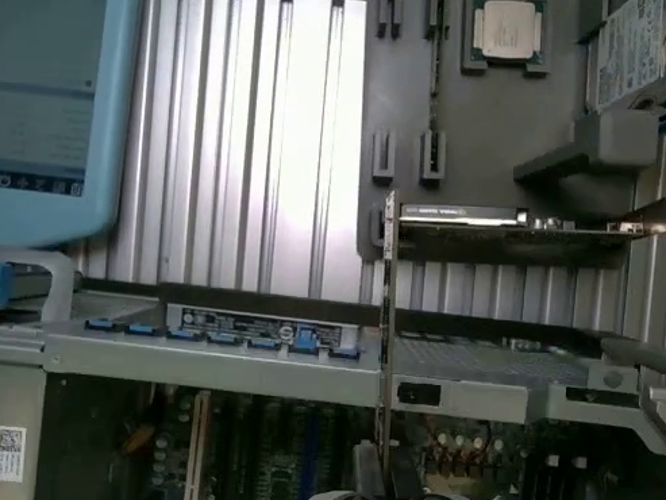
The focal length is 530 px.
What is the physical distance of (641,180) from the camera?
40.9 cm

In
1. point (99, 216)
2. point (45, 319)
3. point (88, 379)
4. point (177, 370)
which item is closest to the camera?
point (177, 370)

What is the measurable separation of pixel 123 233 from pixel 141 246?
17 mm

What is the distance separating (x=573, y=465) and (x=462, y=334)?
0.407 ft

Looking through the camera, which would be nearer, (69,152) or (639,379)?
(639,379)

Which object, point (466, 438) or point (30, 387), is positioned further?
point (466, 438)

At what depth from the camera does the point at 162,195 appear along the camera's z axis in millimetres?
410

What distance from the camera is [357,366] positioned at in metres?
0.246

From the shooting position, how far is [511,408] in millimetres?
240

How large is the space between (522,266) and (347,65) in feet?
0.677

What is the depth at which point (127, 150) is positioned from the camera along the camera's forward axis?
16.20 inches

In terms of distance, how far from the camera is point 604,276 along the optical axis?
41.0 centimetres

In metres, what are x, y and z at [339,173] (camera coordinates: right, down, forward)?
(0.005, -0.059, 0.412)

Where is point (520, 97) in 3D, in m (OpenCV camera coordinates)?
(0.143, -0.116, 0.404)

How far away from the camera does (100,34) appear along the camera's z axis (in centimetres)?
38.2

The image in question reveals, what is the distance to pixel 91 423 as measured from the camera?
30.0 cm

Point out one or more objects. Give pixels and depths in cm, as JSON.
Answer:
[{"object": "ribbed desk", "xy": [293, 188], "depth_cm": 41.1}, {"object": "case", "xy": [126, 350], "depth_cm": 24.2}]

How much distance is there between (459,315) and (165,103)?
27.8 centimetres
